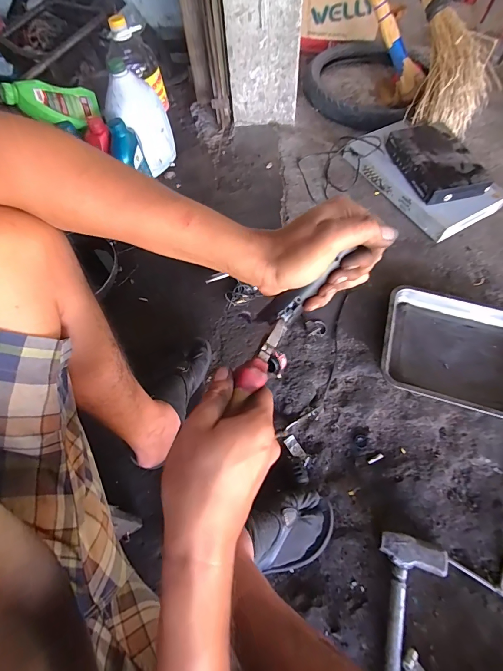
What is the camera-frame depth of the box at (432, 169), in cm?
97.5
